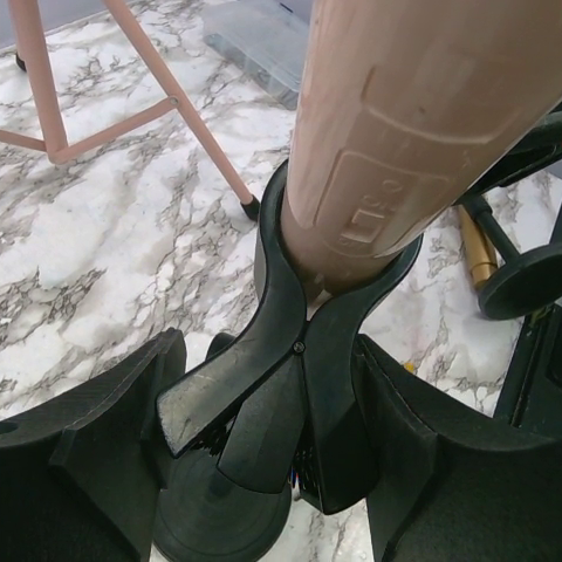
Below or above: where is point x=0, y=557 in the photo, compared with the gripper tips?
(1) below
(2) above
(1) below
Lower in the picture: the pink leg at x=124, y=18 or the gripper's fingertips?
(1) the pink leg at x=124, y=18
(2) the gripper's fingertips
(2) the gripper's fingertips
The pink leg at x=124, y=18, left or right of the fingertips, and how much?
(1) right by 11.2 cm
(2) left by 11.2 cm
(2) left by 11.2 cm
